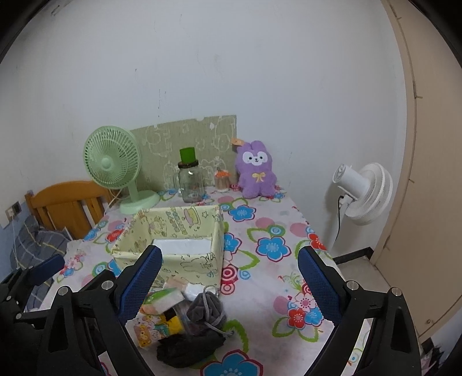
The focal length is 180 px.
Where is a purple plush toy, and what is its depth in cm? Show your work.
Location: (254, 162)
Endpoints: (238, 172), (271, 167)
Size in pixels = √((271 - 238)² + (172 - 167)²) = 33 px
True size ≈ 12.0 cm
Depth = focal length × true size / size in pixels = 180 × 12.0 / 33 = 65.5 cm
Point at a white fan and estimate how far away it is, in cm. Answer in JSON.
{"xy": [368, 188], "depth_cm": 57.2}
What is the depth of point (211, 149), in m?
0.688
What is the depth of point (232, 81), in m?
0.571
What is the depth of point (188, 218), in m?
0.393
